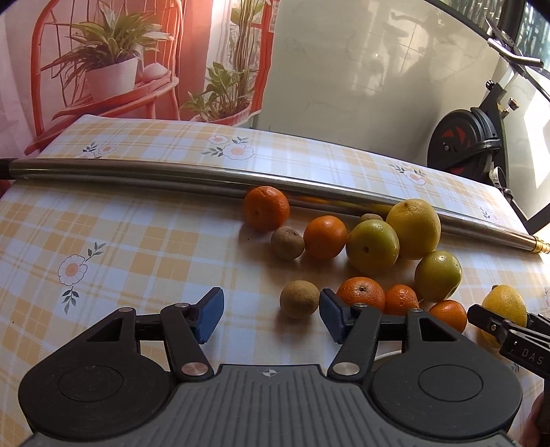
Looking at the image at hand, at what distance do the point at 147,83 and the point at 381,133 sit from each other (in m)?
1.207

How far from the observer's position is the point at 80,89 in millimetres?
371

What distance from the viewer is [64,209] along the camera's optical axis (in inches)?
8.03

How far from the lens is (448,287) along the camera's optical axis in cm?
17.4

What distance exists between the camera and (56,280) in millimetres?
157

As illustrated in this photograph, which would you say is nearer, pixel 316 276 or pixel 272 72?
pixel 316 276

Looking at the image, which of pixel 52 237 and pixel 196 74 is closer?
pixel 52 237

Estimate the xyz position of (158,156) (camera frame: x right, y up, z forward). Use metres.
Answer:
(-0.133, 0.091, 0.278)

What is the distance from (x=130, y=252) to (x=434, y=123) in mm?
1583

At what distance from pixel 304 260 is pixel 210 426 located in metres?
0.177

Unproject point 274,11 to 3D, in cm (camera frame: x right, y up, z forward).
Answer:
(1.8, 85.5, 71.8)

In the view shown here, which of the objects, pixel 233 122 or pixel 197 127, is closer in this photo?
pixel 197 127

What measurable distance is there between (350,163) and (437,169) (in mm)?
1064

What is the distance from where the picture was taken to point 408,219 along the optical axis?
0.651 ft

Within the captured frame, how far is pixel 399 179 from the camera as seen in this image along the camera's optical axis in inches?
13.01

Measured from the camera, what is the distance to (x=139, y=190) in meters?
0.236

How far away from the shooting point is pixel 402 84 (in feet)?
3.425
